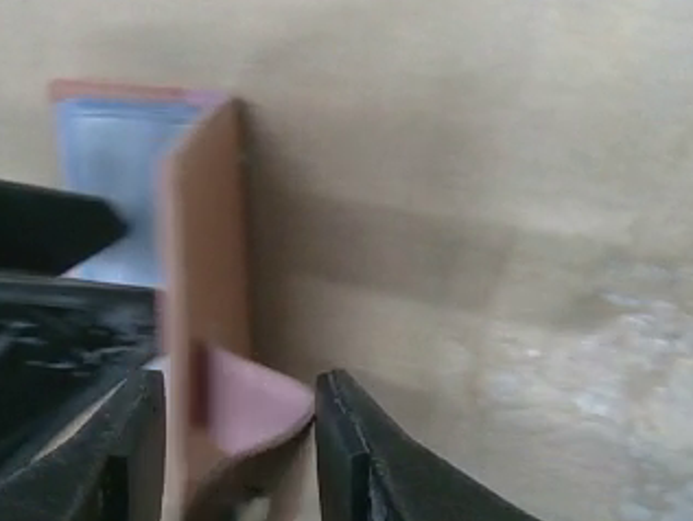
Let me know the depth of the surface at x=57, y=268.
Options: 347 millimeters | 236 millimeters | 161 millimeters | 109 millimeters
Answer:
236 millimeters
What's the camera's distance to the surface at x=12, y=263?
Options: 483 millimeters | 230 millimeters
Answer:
230 millimeters
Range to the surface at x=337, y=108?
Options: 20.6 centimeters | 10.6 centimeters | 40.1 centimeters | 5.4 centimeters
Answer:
20.6 centimeters
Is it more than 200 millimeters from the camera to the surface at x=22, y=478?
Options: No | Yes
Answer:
No
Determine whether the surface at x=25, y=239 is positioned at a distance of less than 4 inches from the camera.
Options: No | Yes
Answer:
No
